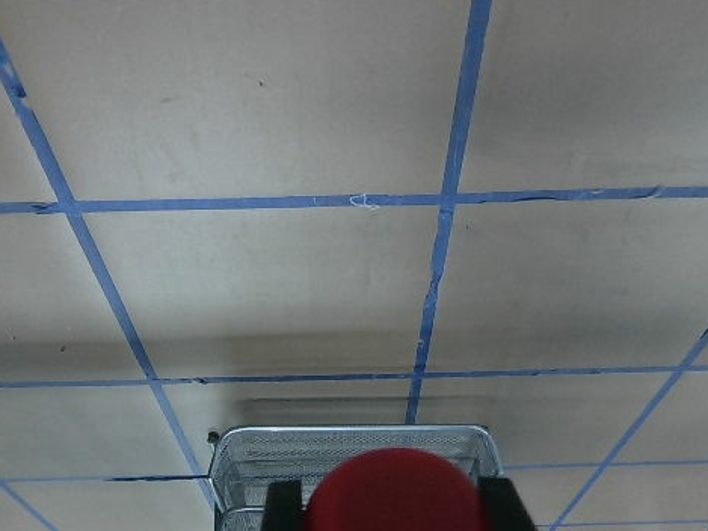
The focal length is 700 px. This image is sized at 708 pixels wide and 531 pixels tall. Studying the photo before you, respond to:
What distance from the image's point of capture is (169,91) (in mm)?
369

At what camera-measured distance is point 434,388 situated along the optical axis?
0.659 metres

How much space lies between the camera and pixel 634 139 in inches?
16.06

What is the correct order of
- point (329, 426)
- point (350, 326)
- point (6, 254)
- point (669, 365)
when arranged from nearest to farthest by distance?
point (6, 254) < point (350, 326) < point (669, 365) < point (329, 426)

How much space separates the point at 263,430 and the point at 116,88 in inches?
16.20

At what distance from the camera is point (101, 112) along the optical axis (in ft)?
1.243

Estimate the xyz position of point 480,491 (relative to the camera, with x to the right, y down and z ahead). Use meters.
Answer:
(0.027, 0.048, 0.149)

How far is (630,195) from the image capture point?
44.7 centimetres

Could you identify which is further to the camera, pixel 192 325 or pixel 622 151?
pixel 192 325

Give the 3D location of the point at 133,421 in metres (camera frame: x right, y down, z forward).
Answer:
(-0.222, 0.157, 0.697)

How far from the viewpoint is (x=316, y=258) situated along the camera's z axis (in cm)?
49.0

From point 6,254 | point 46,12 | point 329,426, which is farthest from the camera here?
point 329,426

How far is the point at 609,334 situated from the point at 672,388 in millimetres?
136

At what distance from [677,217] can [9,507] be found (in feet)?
2.847

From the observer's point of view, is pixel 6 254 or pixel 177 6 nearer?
pixel 177 6

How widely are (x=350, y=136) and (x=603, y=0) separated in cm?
14.6

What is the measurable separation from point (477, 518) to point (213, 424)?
607 millimetres

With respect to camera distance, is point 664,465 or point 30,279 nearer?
point 30,279

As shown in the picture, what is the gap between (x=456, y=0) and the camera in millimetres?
332

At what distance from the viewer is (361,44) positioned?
350 millimetres

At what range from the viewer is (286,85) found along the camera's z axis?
0.368 meters

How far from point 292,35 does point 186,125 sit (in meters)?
0.085

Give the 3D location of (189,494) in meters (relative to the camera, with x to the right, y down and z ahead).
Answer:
(-0.208, 0.289, 0.876)
